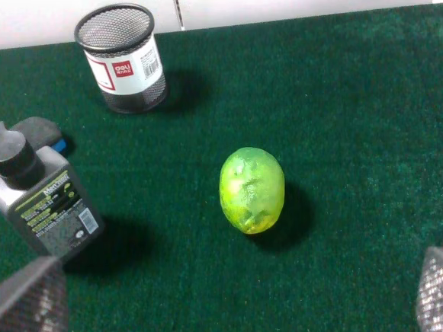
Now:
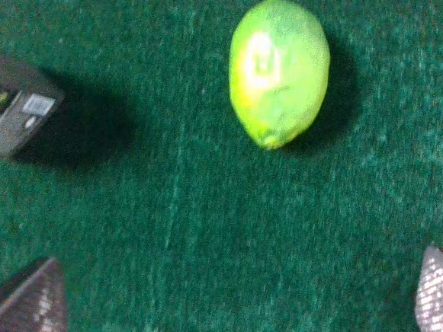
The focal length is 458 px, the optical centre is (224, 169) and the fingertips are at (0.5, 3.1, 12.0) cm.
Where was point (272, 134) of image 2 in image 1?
[249, 215]
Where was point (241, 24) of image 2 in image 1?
[225, 162]
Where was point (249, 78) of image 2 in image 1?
[230, 180]
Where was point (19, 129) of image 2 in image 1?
[71, 236]
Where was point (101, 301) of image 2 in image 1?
out of view
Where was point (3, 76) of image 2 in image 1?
[75, 179]
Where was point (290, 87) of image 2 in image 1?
[256, 180]
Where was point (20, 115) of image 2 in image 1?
[75, 220]
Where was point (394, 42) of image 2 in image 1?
[331, 182]
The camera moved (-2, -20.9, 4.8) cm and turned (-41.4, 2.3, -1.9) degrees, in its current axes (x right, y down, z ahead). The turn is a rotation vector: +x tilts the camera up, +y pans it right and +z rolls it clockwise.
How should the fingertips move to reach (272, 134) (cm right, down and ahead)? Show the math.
Same point in image 1: (249, 215)
Lens distortion: small
Without the rotation = (249, 215) rotated by (41.4, -2.3, 1.9) degrees = (238, -159)
Parallax in y = -159 - 134 = -293 px
Pixels from centre = -159 - 169 = -328 px
Depth = (focal length × move down - pixels from centre × move ahead) / parallax = (458 × (-20.9) - (-328) × 4.8) / (-293) = (-9572.2 - (-1574.4)) / (-293) = -7997.8 / (-293) = 27.3 cm
Right of the camera = (x - centre x) × depth / focal length = (272 - 224) × 27.3 / 458 = 2.9 cm
Down from the camera = (y - centre y) × depth / focal length = (134 - 169) × 27.3 / 458 = -2.1 cm
From the fingertips = (right, down, depth) - fingertips = (2.9, -2.1, 27.3) - (0.5, 3.1, 12.0) = (2.4, -5.2, 15.3) cm
Between the fingers? no
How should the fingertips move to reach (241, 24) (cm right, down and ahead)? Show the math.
Same point in image 1: (225, 162)
Lens distortion: small
Without the rotation = (225, 162) rotated by (41.4, -2.3, 1.9) degrees = (210, -248)
Parallax in y = -248 - 24 = -272 px
Pixels from centre = -248 - 169 = -417 px
Depth = (focal length × move down - pixels from centre × move ahead) / parallax = (458 × (-20.9) - (-417) × 4.8) / (-272) = (-9572.2 - (-2001.6)) / (-272) = -7570.6 / (-272) = 27.8 cm
Right of the camera = (x - centre x) × depth / focal length = (241 - 224) × 27.8 / 458 = 1.0 cm
Down from the camera = (y - centre y) × depth / focal length = (24 - 169) × 27.8 / 458 = -8.8 cm
From the fingertips = (right, down, depth) - fingertips = (1.0, -8.8, 27.8) - (0.5, 3.1, 12.0) = (0.5, -11.9, 15.8) cm
Between the fingers? no
